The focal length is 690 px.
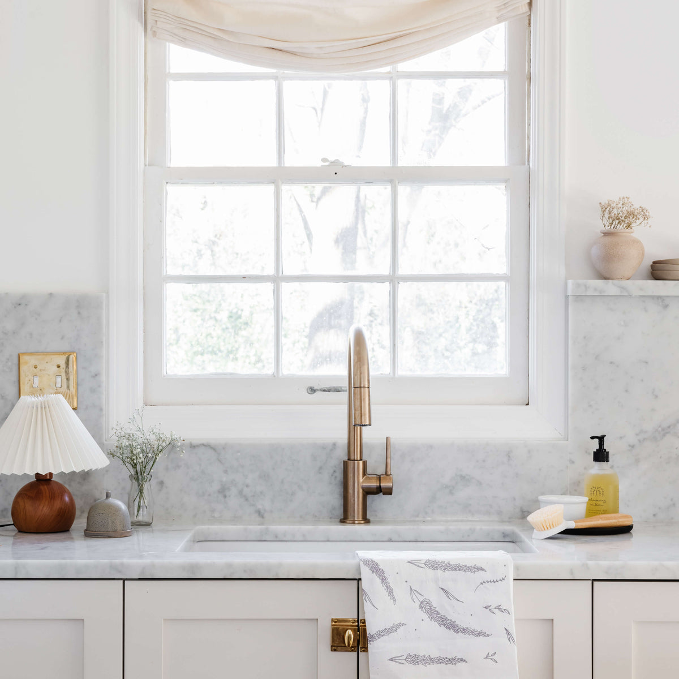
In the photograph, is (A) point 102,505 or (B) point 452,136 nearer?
(A) point 102,505

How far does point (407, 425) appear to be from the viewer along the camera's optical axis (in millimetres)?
1844

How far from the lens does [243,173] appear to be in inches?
75.7

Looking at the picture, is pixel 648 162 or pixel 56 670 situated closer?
pixel 56 670

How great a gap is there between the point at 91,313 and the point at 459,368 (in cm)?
101

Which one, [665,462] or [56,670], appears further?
[665,462]

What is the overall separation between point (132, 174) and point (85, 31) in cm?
40

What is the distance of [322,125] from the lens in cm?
195

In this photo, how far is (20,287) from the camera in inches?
73.0

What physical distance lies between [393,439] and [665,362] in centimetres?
73

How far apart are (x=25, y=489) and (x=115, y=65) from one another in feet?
3.66

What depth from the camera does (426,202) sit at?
76.2 inches

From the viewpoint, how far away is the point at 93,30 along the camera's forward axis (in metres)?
1.86

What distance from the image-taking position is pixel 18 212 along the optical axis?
1854mm

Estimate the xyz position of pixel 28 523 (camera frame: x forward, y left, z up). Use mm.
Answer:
(1606, 720, -425)

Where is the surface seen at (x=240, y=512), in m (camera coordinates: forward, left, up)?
(1.81, 0.26, -0.45)

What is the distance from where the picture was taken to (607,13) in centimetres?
186

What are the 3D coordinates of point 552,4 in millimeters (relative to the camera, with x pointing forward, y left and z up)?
(1856, -569, 894)

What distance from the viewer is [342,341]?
6.34 feet

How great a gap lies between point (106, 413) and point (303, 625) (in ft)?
2.69

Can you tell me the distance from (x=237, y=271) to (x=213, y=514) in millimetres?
662
